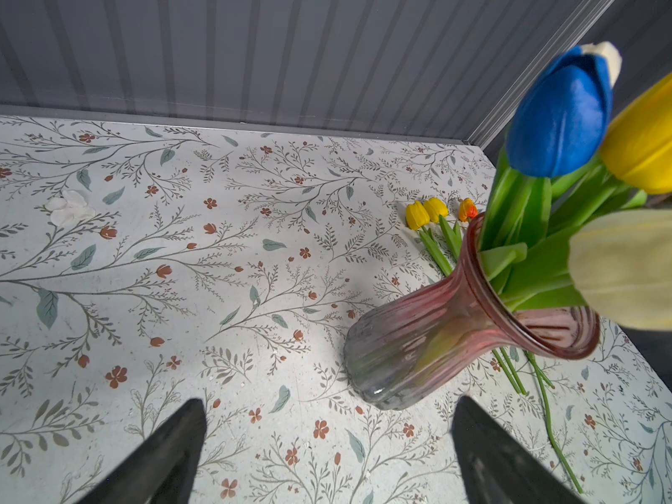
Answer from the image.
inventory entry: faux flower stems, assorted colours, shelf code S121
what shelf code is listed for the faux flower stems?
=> the shelf code listed is S121.
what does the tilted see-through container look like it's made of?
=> pink-tinted glass or clear plastic
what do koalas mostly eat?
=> koalas mostly eat eucalyptus leaves.
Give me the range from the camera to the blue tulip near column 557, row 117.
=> 0.110m
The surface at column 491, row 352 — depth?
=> 0.427m
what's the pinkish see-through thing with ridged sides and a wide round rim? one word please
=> vase
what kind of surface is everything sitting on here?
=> it's a white surface covered in a pattern of leafy vines and little reddish flowers.
